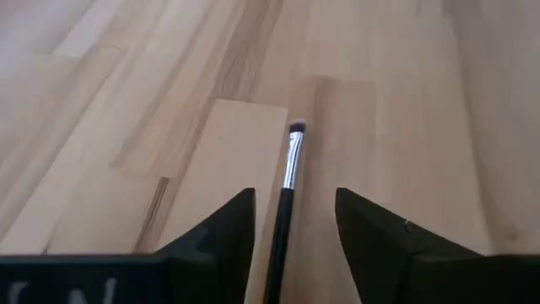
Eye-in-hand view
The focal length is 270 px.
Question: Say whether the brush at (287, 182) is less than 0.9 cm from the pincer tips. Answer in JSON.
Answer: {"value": false}

